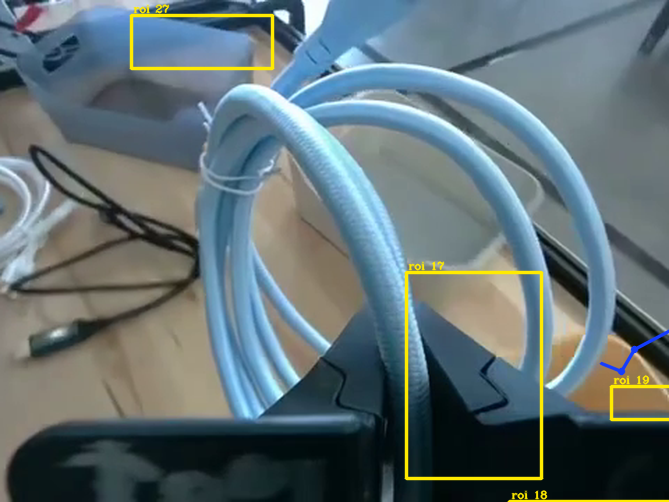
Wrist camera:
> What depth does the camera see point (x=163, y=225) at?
16.6 inches
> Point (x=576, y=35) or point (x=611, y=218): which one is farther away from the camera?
point (x=576, y=35)
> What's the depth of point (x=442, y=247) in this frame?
16.4 inches
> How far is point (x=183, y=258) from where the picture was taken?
15.8 inches
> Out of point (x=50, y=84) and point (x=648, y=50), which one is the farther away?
point (x=648, y=50)
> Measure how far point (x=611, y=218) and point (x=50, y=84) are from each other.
67.1 inches
